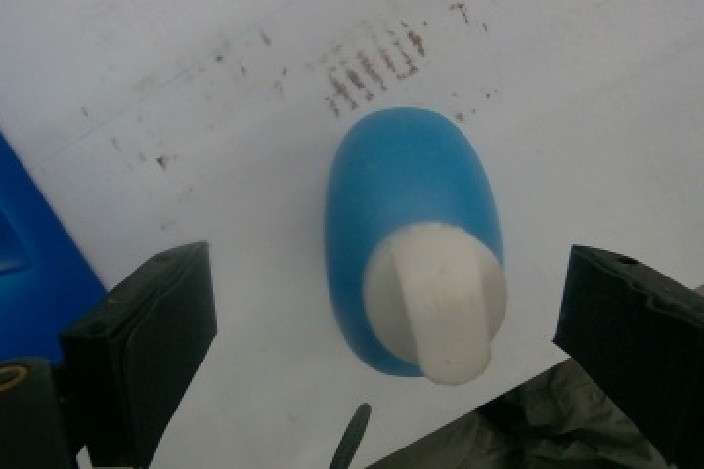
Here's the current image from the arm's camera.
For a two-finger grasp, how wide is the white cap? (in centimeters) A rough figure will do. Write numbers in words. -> three centimetres
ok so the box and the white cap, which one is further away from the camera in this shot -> the box
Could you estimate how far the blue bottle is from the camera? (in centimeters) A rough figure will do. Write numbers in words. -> ten centimetres
